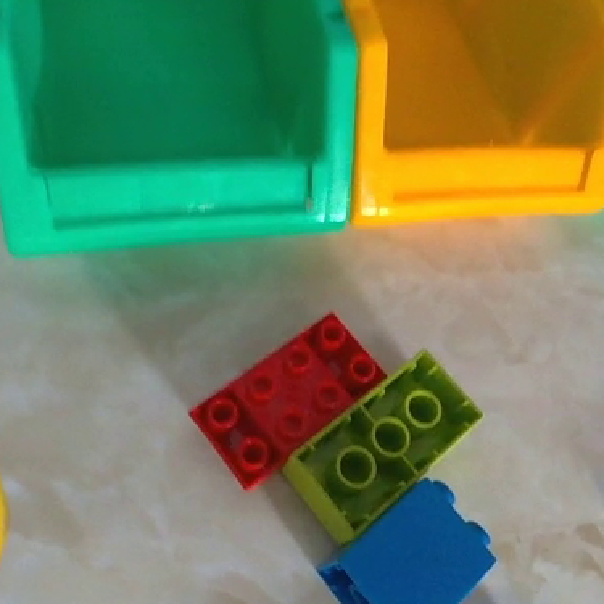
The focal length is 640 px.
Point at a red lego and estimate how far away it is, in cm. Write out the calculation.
Pixel: (279, 405)
Opposite edges: (217, 452), (360, 345)
Size in pixels = sqrt((360 - 217)^2 + (452 - 345)^2) = 179 px
Real size: about 6.2 cm
Distance = focal length * real size / size in pixels = 640 * 6.2 / 179 = 22.2 cm
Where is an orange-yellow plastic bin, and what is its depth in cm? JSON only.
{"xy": [501, 58], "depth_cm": 31.2}
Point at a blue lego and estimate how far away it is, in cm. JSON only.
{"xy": [400, 579], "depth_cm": 18.0}
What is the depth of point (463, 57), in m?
0.34
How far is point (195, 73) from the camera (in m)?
0.30
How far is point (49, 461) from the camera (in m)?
0.20
